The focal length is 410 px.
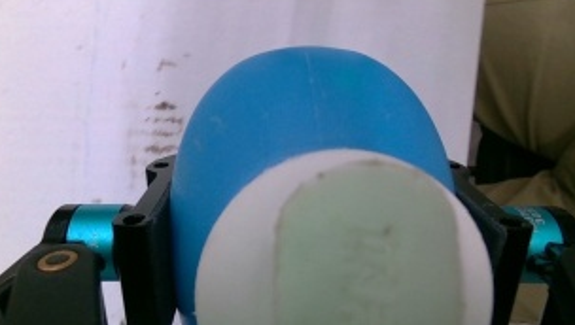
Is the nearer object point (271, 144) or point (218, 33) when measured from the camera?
point (271, 144)

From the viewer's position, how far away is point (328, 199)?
0.06 metres

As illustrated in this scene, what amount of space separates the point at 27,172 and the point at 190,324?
29.9 centimetres

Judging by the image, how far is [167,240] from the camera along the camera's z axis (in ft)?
0.29

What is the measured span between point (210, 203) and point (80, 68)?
0.958 ft

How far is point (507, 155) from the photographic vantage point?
20.94 inches

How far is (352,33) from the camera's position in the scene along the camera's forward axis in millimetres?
317

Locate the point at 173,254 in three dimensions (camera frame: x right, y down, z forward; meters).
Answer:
(-0.026, 0.021, 0.090)

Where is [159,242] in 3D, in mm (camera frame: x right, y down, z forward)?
(-27, 17, 85)

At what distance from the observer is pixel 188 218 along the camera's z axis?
0.09 m

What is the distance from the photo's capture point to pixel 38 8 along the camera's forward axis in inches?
12.48

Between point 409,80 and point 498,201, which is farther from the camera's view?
point 498,201

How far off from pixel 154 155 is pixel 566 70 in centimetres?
42.1

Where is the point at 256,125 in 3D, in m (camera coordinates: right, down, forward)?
(-0.006, -0.007, 0.083)

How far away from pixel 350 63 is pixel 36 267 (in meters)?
0.08

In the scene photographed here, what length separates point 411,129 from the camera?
8.8 centimetres

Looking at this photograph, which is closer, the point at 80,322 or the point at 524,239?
the point at 80,322

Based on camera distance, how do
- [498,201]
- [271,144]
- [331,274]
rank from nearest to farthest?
1. [331,274]
2. [271,144]
3. [498,201]

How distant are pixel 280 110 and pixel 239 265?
1.39 inches

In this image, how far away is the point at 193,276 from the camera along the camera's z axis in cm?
8.3

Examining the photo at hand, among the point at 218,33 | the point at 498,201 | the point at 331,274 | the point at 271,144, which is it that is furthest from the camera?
the point at 498,201

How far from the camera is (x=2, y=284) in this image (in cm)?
7.1

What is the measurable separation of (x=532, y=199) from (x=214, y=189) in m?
0.48
